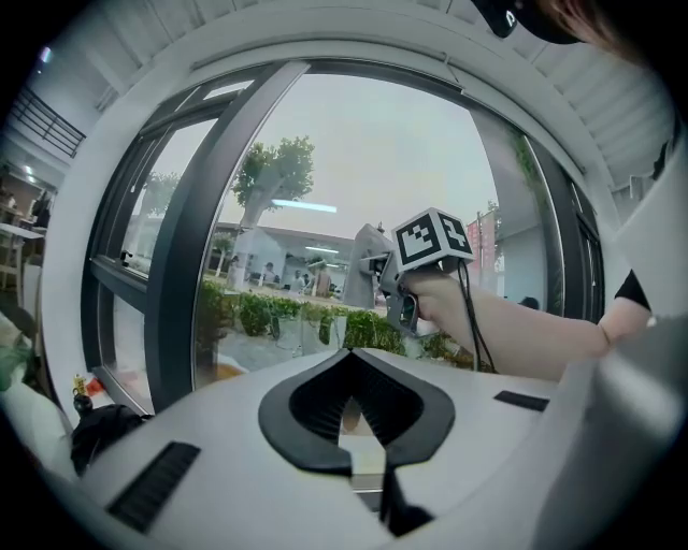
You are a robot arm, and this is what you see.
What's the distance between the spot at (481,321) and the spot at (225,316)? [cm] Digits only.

61.1

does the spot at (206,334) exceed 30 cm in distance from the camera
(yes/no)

Yes.

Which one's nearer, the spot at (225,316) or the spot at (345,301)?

spot at (345,301)

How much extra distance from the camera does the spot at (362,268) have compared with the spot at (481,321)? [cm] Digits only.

15.8

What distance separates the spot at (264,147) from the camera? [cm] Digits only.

50.1

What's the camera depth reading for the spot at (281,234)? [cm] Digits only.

50.8

